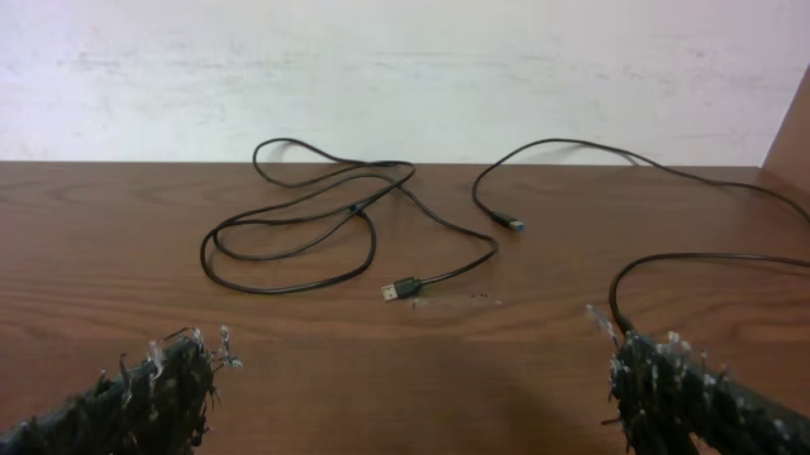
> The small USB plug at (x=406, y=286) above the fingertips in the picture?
yes
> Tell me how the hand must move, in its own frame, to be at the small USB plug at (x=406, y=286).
right: 0.1 in; down: 4.9 in; forward: 9.1 in
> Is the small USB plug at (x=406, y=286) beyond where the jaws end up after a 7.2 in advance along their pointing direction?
yes
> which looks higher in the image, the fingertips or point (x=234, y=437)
the fingertips
